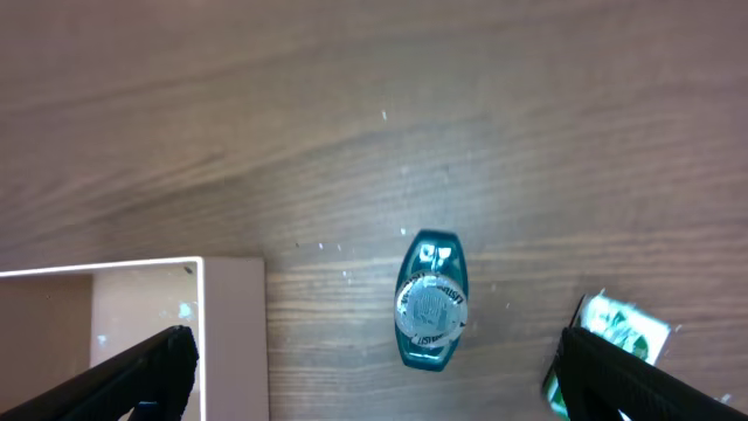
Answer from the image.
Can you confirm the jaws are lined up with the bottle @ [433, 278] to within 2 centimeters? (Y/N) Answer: N
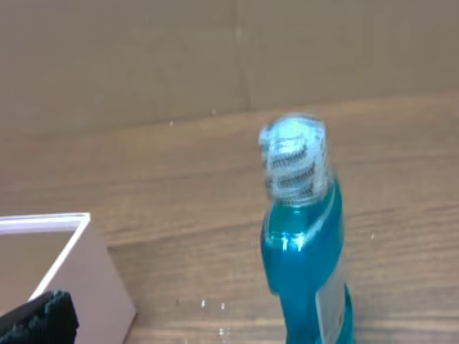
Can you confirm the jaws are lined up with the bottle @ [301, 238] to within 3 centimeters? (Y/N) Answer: N
